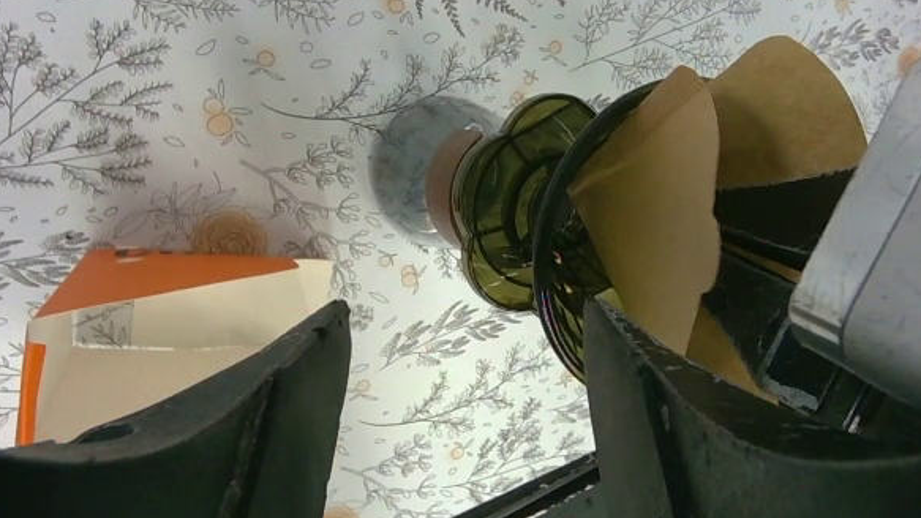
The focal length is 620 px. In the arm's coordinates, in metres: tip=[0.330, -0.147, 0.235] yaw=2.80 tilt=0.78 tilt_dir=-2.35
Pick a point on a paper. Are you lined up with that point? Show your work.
Paper: pixel (643, 193)
Where the gripper would land if lowered vertically: (314, 204)
Offset right in the picture ~ 0.050 m
Offset up in the picture ~ 0.027 m
Picture right, in the arm's axes = (cos(yaw), sin(yaw)) = (cos(2.80), sin(2.80)) = (-0.942, 0.335)
Picture up, in the arm's axes = (-sin(yaw), cos(yaw)) = (-0.335, -0.942)
Move = offset right * picture right + offset up * picture up = 0.050 * (-0.942, 0.335) + 0.027 * (-0.335, -0.942) = (-0.056, -0.009) m
Goal = tip + move = (0.330, -0.147) + (-0.056, -0.009) = (0.274, -0.156) m
Length of the move = sqrt((-0.056)**2 + (-0.009)**2) = 0.057 m
Lined up (within 0.02 m)? 0.057 >= 0.02, so no
